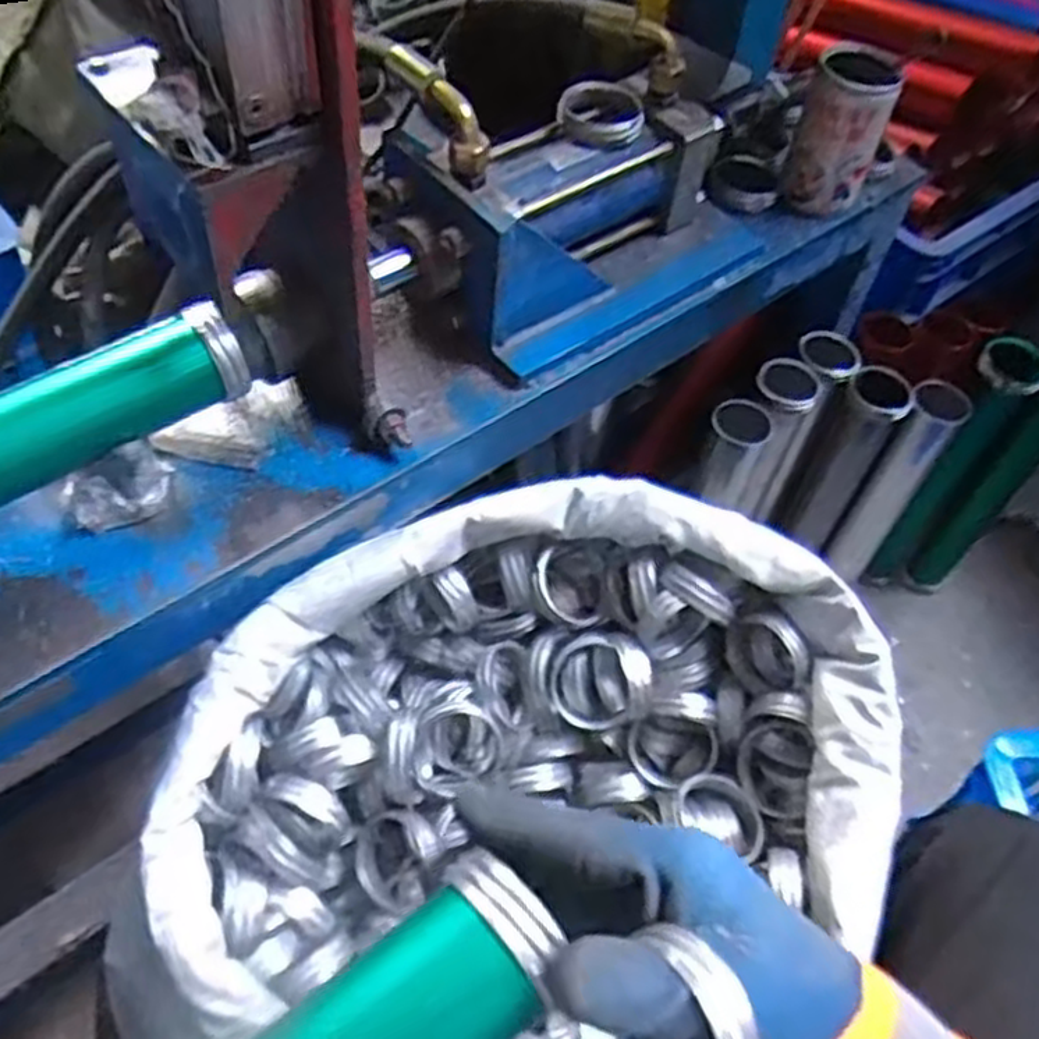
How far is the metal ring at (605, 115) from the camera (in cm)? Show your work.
Edge pixels: (556, 115), (644, 115)
Actual span ≈ 6.5 cm
Apparent span = 644 - 556 = 88 px
Focal length ≈ 930 px
Depth = focal length · actual span / apparent span = 930 · 6.5 / 88 = 68.7 cm
